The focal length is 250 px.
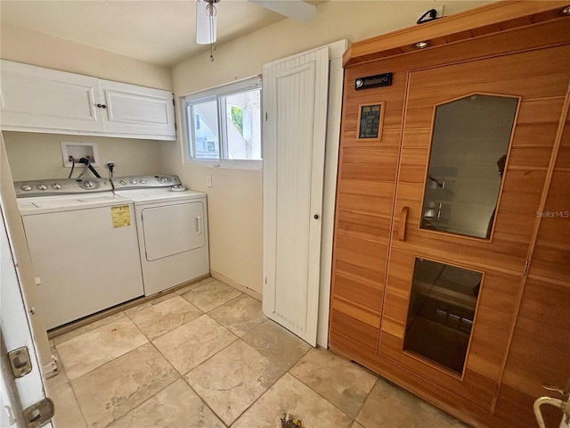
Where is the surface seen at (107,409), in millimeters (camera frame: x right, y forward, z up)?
(-1017, 1450, -1119)

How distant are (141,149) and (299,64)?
225 centimetres

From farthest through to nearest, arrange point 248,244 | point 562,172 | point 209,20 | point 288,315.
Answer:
point 248,244
point 288,315
point 209,20
point 562,172

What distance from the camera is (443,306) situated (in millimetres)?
1441

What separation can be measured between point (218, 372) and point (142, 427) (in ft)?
1.58

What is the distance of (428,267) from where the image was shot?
1.41 metres

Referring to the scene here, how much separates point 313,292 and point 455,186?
3.75 feet

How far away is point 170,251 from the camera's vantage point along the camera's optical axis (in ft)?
8.61

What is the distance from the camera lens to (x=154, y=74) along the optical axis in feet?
8.90

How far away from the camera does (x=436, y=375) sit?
1448 millimetres

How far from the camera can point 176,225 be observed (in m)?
2.63

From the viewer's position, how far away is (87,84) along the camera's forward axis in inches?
89.0

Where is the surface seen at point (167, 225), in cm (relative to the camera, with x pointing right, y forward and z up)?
(-118, 255, -11)

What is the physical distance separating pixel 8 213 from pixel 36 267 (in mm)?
640

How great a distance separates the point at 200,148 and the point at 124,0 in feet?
4.61

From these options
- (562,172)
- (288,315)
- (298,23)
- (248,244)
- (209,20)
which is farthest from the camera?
(248,244)

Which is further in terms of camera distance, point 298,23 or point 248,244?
point 248,244

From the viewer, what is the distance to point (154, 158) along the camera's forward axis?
3182 mm

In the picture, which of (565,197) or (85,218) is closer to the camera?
(565,197)

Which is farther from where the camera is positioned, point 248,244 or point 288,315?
point 248,244

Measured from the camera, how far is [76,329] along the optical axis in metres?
2.10

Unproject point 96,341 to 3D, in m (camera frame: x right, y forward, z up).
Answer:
(-1.46, 1.97, -0.99)

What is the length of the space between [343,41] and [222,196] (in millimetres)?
1744
